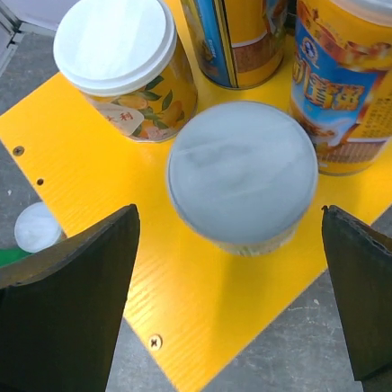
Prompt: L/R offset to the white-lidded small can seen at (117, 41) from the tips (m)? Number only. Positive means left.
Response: 0.057

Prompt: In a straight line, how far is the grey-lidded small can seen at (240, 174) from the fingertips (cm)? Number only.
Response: 1.9

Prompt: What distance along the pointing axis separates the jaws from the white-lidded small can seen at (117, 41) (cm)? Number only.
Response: 8.6

